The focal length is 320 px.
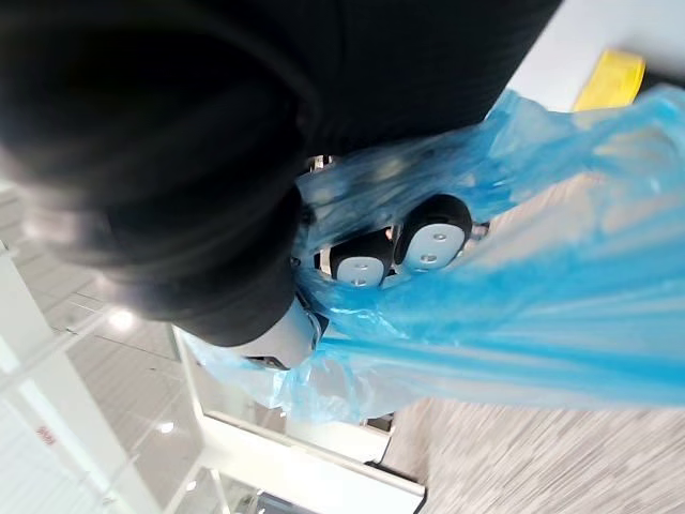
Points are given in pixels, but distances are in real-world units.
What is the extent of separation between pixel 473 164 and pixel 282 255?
0.048 m

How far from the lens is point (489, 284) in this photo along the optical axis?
0.132 meters

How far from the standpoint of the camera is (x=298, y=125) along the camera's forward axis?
0.191 feet

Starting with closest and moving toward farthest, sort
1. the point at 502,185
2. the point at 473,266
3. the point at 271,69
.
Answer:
the point at 271,69 → the point at 502,185 → the point at 473,266

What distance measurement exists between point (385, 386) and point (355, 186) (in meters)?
0.082

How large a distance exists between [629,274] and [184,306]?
0.172m

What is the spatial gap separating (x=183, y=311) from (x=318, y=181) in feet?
0.142

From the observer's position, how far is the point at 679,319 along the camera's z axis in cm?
13.7

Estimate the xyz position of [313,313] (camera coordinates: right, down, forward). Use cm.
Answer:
(-0.7, 1.5, 11.1)

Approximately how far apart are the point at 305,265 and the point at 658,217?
0.153 metres

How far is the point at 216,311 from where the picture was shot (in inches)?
2.77

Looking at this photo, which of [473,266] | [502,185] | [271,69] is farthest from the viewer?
[473,266]

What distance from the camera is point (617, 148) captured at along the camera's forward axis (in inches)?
5.09

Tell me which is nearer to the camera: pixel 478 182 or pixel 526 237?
pixel 478 182

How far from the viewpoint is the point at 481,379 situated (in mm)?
97

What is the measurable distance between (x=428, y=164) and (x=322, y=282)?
4.9 centimetres

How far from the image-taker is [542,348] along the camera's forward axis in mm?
136

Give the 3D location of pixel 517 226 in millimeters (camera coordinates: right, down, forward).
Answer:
(79, -18, 139)

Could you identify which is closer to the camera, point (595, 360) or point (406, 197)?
point (406, 197)

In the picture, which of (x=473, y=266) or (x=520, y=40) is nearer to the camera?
(x=520, y=40)

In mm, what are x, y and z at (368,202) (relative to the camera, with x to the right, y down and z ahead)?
(9, -17, 85)

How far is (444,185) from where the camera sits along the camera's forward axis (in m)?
0.077

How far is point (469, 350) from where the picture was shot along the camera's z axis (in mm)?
99
